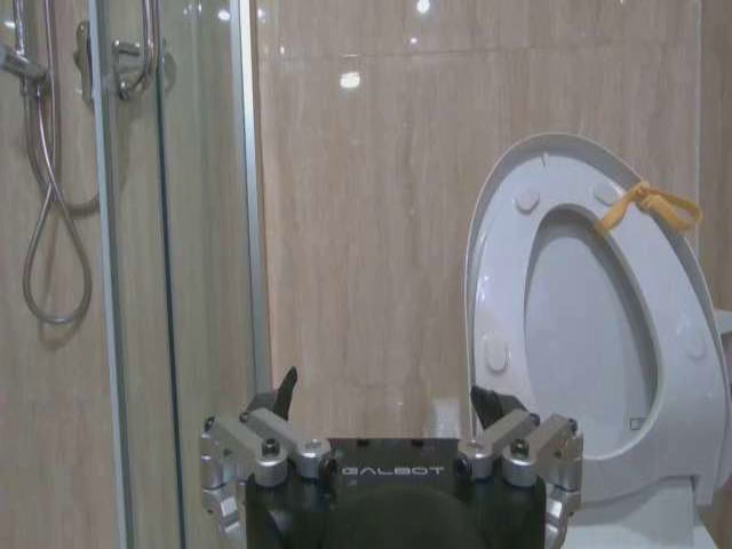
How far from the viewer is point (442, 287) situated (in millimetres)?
933

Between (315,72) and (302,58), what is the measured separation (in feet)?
0.130

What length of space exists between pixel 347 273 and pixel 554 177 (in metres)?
0.489

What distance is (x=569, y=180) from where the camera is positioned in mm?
646

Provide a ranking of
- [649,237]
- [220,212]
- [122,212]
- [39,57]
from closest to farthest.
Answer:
1. [122,212]
2. [649,237]
3. [220,212]
4. [39,57]

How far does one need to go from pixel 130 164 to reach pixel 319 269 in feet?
1.605

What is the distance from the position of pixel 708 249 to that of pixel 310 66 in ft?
3.370

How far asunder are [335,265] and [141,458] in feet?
1.733

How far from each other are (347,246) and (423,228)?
19.4 cm

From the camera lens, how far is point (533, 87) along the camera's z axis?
0.906m

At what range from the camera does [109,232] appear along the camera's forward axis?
1.499 feet

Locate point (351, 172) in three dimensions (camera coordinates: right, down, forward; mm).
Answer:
(-39, -202, 925)

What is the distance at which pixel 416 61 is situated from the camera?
90.4 centimetres

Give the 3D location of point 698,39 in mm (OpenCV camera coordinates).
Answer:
(807, -442, 901)

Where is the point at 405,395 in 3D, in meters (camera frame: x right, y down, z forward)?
(0.095, 0.214, 0.935)

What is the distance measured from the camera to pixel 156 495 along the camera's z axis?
1.705ft

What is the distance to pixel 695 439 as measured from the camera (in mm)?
563

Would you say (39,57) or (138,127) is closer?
(138,127)

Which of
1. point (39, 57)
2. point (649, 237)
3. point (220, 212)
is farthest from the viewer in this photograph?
point (39, 57)

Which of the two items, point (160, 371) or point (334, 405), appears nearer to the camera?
point (160, 371)

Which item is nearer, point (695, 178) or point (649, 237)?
point (649, 237)

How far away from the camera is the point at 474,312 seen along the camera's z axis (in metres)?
0.606

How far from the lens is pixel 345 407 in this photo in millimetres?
935
